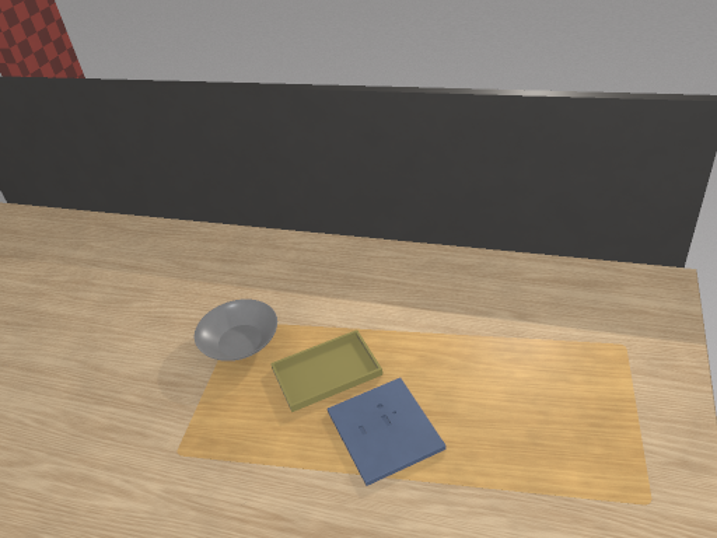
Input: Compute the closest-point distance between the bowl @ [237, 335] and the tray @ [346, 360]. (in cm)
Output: 2.4 centimeters
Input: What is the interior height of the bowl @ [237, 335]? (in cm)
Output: 2.7 centimeters
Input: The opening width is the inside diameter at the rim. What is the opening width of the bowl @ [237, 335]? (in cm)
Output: 12.2 centimeters
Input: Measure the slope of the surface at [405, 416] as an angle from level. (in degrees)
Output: 0°
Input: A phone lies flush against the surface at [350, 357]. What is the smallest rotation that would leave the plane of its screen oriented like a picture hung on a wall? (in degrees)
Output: 90°
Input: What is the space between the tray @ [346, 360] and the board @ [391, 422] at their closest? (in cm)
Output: 2.2 centimeters
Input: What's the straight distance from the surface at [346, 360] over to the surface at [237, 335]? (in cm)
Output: 17.9 centimeters
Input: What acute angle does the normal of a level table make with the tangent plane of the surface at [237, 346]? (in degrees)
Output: 90°
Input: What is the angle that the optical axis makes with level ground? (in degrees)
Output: 40°
